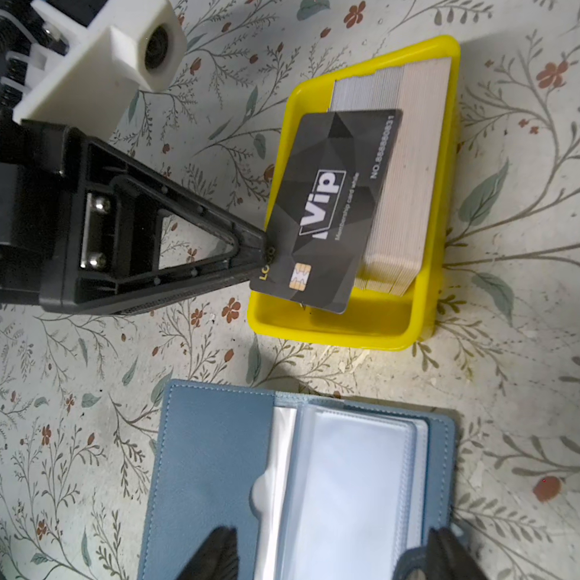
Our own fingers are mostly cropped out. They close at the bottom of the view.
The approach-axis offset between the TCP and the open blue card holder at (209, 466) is 0.085 meters.
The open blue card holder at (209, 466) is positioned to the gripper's left.
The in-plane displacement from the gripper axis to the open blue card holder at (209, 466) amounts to 0.064 meters to the left and 0.060 meters down.
